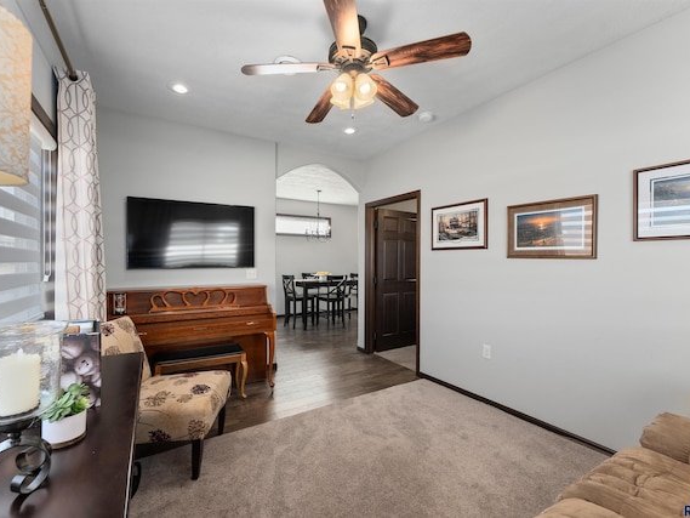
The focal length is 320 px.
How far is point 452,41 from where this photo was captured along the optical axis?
1551 mm

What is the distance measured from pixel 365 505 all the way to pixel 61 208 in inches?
101

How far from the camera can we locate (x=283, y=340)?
16.3 feet

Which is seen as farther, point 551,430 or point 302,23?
point 551,430

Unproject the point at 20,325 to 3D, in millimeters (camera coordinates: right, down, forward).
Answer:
(-881, 181, 816)

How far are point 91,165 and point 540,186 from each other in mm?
3296

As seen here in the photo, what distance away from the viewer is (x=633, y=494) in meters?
1.17

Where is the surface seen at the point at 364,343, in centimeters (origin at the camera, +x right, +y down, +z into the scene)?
(25, 118, 440)

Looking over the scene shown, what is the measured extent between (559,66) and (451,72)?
77 cm

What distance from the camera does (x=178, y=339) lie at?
2780mm

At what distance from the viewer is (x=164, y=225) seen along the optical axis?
308 centimetres

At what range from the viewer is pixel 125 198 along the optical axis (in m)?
2.93

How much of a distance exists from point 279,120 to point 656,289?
317 cm

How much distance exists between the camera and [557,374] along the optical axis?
2.43 m

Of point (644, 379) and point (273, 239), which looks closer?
point (644, 379)

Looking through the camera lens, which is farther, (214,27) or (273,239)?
(273,239)

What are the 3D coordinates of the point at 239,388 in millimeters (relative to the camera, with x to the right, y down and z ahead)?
(-1064, 1298, 3108)

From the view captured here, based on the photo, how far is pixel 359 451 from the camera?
2.14 m

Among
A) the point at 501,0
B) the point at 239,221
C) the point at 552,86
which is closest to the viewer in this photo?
the point at 501,0

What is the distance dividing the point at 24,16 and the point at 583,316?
373 cm

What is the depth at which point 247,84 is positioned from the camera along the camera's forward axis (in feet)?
8.04

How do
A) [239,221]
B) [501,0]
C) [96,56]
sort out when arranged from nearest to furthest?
[501,0] → [96,56] → [239,221]

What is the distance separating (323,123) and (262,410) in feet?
9.12
